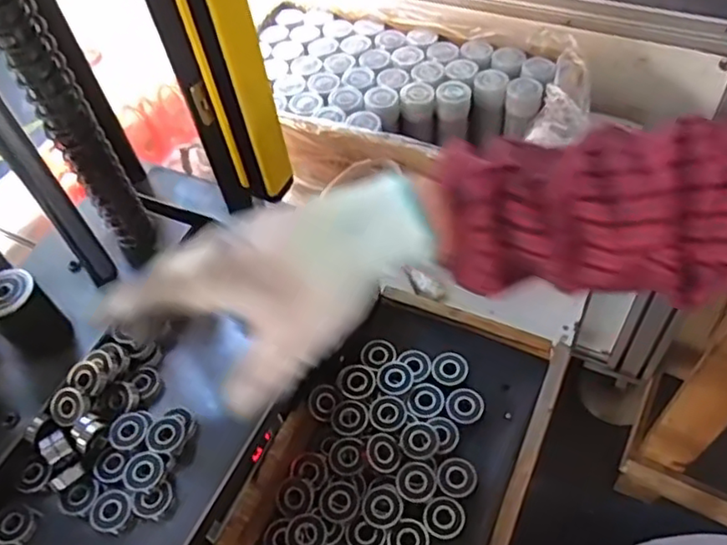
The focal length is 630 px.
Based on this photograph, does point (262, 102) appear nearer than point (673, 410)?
Yes

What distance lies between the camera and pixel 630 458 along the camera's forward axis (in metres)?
1.051

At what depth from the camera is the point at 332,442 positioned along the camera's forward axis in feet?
1.713

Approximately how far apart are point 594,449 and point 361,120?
2.955 ft

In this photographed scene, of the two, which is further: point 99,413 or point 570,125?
point 570,125

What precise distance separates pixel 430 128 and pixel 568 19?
0.727 ft

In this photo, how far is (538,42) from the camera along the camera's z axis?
0.667m

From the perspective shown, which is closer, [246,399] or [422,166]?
[246,399]

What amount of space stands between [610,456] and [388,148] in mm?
902

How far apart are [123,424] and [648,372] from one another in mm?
1022

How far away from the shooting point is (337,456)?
0.503 metres

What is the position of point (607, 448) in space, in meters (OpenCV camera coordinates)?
(0.479, 0.346, 1.225)

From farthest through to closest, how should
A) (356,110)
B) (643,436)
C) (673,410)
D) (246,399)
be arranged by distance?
(643,436) → (673,410) → (356,110) → (246,399)

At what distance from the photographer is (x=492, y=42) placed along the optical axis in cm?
68.9

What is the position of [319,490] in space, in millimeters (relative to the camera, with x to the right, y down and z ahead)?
(-34, 172, 498)

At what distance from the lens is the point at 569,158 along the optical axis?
34.2 centimetres

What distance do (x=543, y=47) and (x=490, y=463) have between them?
0.433 meters

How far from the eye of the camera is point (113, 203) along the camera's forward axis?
0.479 metres

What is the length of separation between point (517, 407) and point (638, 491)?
721 millimetres

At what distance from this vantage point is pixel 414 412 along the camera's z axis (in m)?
0.528

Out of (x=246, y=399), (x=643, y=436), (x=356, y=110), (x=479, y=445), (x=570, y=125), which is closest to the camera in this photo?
(x=246, y=399)

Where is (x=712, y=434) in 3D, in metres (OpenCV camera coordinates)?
(0.511, 0.237, 0.909)

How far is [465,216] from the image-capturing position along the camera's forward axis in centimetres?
32.1
